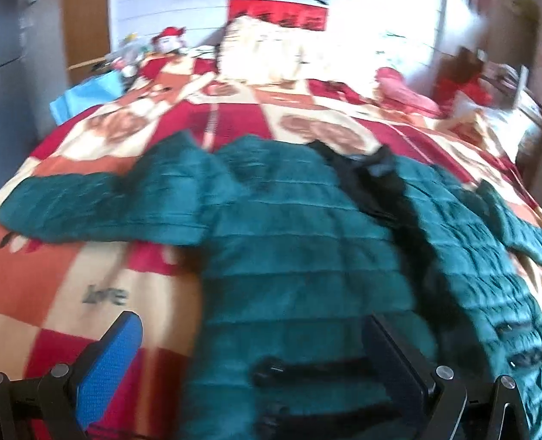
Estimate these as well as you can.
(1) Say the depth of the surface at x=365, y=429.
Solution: ~12.8 cm
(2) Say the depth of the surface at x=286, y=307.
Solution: ~20.5 cm
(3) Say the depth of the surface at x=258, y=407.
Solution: ~14.2 cm
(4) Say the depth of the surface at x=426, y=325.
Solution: ~19.0 cm
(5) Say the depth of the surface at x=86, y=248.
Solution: ~26.2 cm
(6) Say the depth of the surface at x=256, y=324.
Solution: ~19.1 cm
